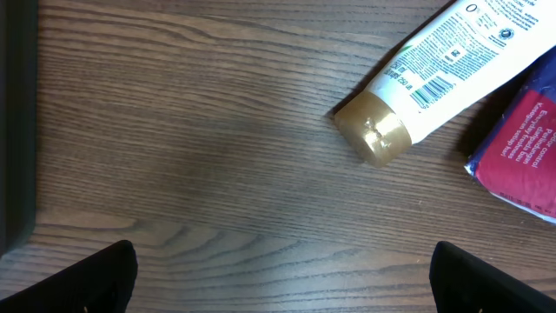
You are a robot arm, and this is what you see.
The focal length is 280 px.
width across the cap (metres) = 0.045
